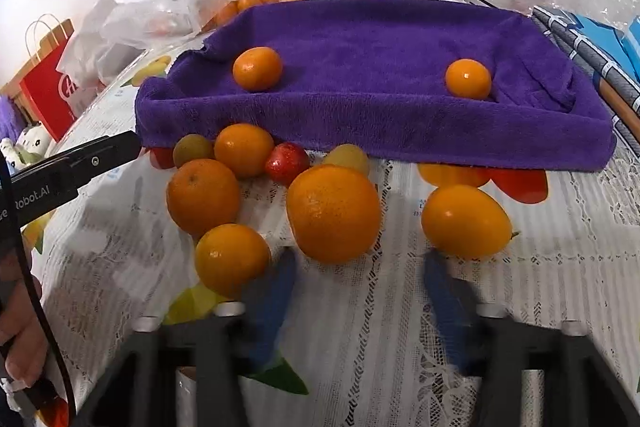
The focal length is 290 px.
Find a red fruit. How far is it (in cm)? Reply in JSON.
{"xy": [287, 164], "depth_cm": 15.0}
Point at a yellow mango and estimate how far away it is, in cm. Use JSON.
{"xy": [466, 220], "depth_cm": 11.3}
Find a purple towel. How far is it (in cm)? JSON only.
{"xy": [379, 79], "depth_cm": 21.8}
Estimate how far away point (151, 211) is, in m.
0.154
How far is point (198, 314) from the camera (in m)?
0.111
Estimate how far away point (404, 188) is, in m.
0.157
